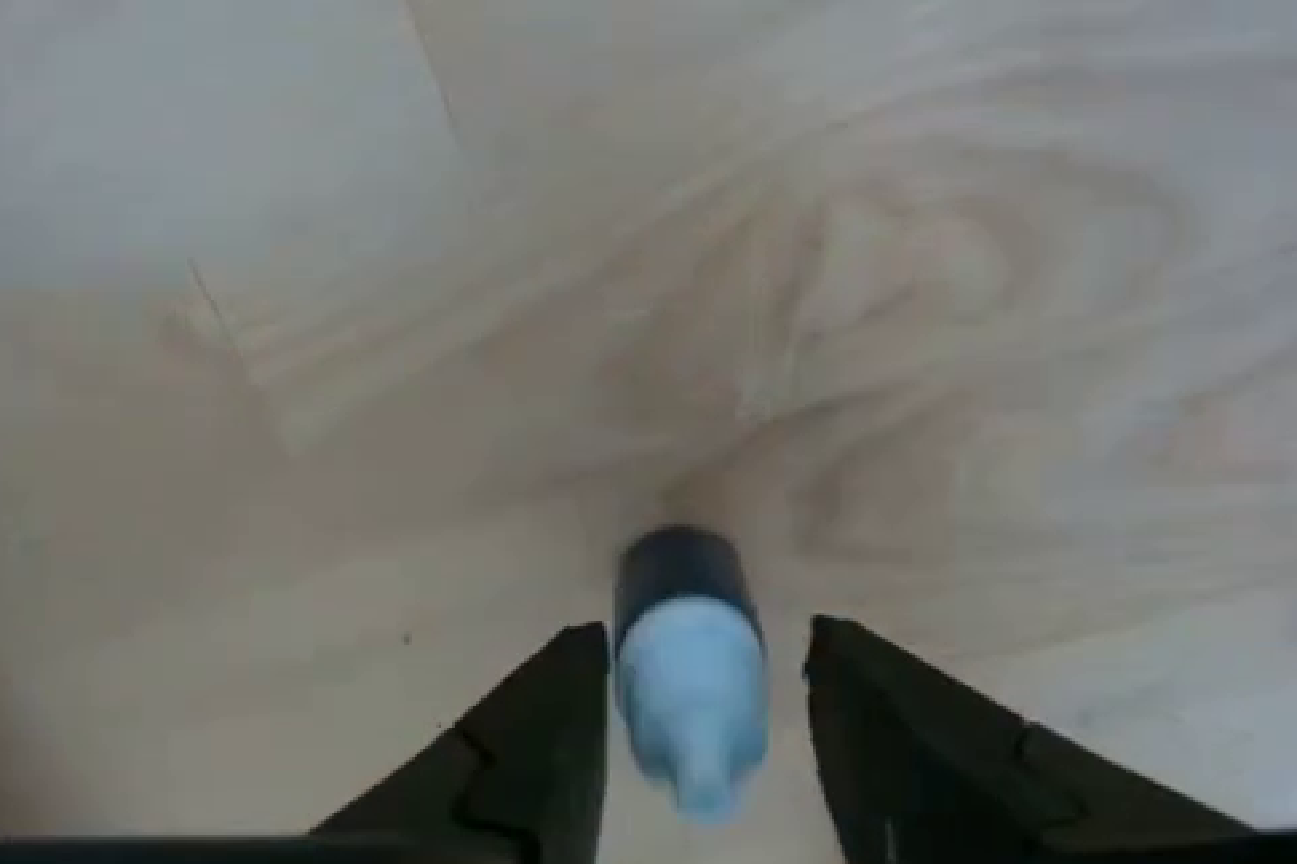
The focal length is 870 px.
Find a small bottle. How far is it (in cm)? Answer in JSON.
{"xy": [685, 629], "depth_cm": 8.7}
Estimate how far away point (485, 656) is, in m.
0.129
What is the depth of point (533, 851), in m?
0.062
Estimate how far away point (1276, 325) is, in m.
0.110
